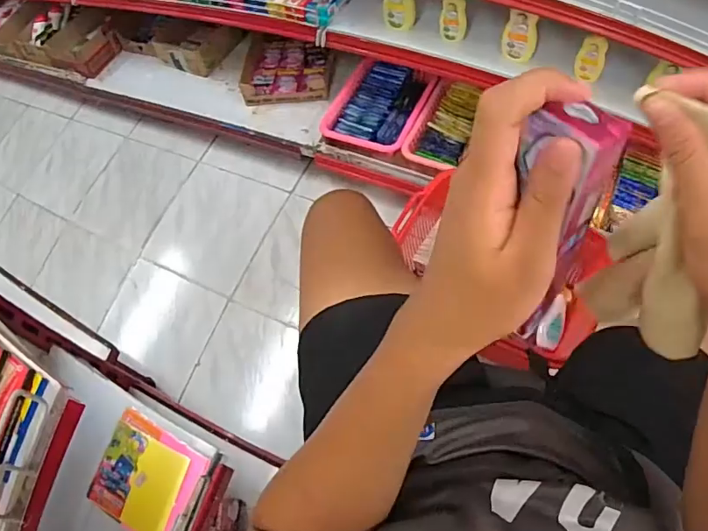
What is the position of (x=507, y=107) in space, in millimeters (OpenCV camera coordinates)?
(59, -64, 202)

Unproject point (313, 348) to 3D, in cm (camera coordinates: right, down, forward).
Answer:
(-4.9, 9.6, 62.8)

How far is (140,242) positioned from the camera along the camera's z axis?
1300 mm

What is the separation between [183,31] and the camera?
139.7cm

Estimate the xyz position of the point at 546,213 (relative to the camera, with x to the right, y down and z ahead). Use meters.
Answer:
(0.081, -0.023, 0.218)

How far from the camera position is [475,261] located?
0.23m

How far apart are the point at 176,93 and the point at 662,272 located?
1.38 meters

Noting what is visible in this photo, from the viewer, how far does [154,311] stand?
1.20 metres

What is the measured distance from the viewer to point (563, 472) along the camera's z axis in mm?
371

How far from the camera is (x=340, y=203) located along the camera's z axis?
2.307 feet

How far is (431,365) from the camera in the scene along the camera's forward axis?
0.27 m

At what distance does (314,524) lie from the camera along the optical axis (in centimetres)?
32.7

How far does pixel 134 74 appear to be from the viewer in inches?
56.90
